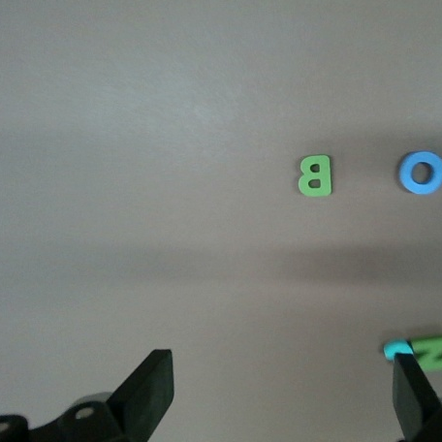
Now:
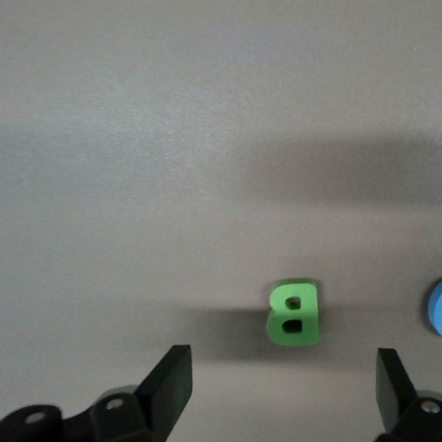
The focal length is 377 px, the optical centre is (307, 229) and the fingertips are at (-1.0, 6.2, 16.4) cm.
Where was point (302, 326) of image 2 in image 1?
[320, 183]
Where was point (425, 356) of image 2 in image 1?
[397, 204]
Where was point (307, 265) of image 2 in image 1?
[323, 145]
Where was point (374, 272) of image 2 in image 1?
[365, 149]
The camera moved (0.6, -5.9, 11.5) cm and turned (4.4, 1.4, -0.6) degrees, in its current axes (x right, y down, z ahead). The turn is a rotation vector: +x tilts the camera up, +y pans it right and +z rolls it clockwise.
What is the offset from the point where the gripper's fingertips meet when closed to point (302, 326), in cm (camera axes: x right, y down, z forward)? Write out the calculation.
Match in image 1: (320, 183)
Lens distortion: small
Without the rotation = (320, 183) rotated by (-4.4, -1.4, 0.6) degrees = (311, 212)
Parallax in y = 212 − 326 = -114 px
Pixels from centre = 212 − 229 = -17 px
Depth = (focal length × move down − pixels from centre × move ahead) / parallax = (377 × (-5.9) − (-17) × 11.5) / (-114) = (-2224.3 − (-195.5)) / (-114) = -2028.8 / (-114) = 17.8 cm
Right of the camera = (x − centre x) × depth / focal length = (302 − 307) × 17.8 / 377 = -0.2 cm
Down from the camera = (y − centre y) × depth / focal length = (326 − 229) × 17.8 / 377 = 4.6 cm
Offset = (right, down, depth) − fingertips = (-0.2, 4.6, 17.8) − (-1.0, 6.2, 16.4) = (0.8, -1.6, 1.4) cm
Is that point where the fingertips would close? maybe
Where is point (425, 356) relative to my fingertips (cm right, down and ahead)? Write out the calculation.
Match in image 1: (397, 204)
Lens distortion: small
Without the rotation = (397, 204) rotated by (-4.4, -1.4, 0.6) degrees = (387, 234)
Parallax in y = 234 − 356 = -122 px
Pixels from centre = 234 − 229 = 5 px
Depth = (focal length × move down − pixels from centre × move ahead) / parallax = (377 × (-5.9) − 5 × 11.5) / (-122) = (-2224.3 − 57.5) / (-122) = -2281.8 / (-122) = 18.7 cm
Right of the camera = (x − centre x) × depth / focal length = (425 − 307) × 18.7 / 377 = 5.9 cm
Down from the camera = (y − centre y) × depth / focal length = (356 − 229) × 18.7 / 377 = 6.3 cm
Offset = (right, down, depth) − fingertips = (5.9, 6.3, 18.7) − (-1.0, 6.2, 16.4) = (6.9, 0.1, 2.3) cm
Is that point where the fingertips would close? no
